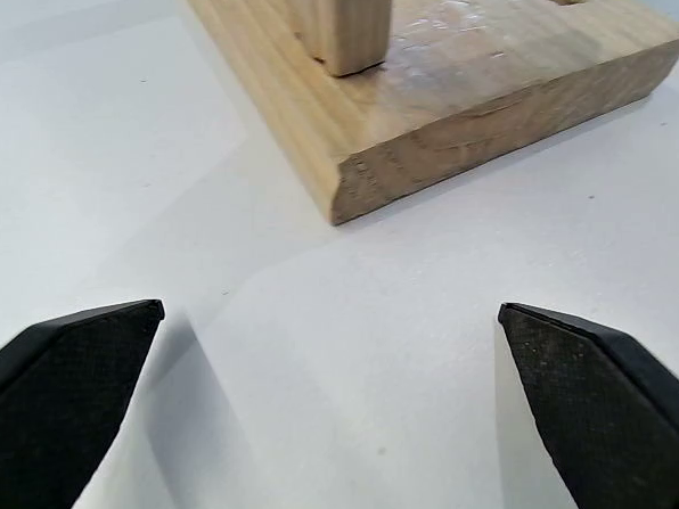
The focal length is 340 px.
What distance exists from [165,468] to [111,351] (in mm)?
33

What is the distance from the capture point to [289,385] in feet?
0.313

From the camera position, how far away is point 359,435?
88mm

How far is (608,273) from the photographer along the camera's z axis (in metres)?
0.117

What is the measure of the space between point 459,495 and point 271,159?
5.13 inches

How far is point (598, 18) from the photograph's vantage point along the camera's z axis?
15.3 cm

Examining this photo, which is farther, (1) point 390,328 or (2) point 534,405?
(1) point 390,328

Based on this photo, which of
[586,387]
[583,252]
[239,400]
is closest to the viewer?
[586,387]

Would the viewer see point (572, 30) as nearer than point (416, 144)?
No

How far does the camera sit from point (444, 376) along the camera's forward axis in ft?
0.319

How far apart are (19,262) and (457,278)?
5.80 inches

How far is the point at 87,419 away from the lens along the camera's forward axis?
0.228 ft

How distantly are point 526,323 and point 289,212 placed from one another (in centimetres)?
8.6

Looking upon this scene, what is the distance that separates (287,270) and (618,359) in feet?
0.289

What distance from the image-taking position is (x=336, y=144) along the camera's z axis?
106 millimetres

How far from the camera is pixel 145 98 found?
0.167 metres

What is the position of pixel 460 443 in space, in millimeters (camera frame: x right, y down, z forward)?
(32, 50, 88)

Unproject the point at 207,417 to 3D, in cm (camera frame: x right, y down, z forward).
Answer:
(-3.5, 4.4, 9.0)

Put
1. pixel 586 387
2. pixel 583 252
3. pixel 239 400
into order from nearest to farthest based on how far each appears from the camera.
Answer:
1. pixel 586 387
2. pixel 239 400
3. pixel 583 252

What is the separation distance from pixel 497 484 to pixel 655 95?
20.0 centimetres

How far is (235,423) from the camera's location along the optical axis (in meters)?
0.090

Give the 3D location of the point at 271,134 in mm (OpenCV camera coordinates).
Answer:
(-29, -51, 153)
